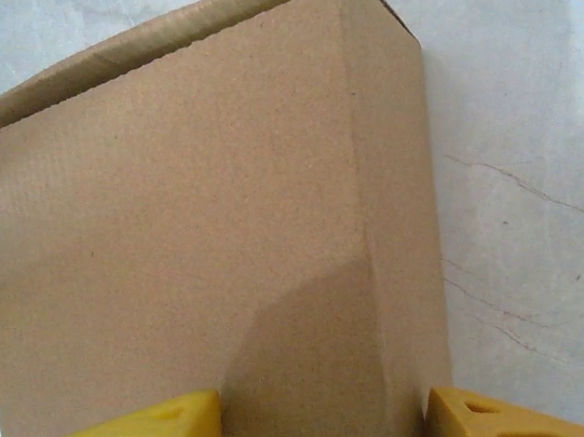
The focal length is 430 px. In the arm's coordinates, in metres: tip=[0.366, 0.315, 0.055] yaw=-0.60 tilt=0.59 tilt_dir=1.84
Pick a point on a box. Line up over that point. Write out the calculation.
Box: at (215, 208)
Where the gripper would land: (324, 412)
Gap right in the picture ≈ -0.019 m
Gap up in the picture ≈ 0.045 m
Picture right, in the arm's axes = (cos(yaw), sin(yaw)) = (cos(-0.60), sin(-0.60)) = (0.825, -0.565)
Picture up, in the arm's axes = (-sin(yaw), cos(yaw)) = (0.565, 0.825)
Move = gap right × picture right + gap up × picture up = -0.019 × (0.825, -0.565) + 0.045 × (0.565, 0.825) = (0.010, 0.048) m
Target = tip + move = (0.366, 0.315) + (0.010, 0.048) = (0.376, 0.363) m
Length of the move = √(0.010² + 0.048²) = 0.049 m
Already lined up (within 0.02 m)? 0.049 ≥ 0.02, so no
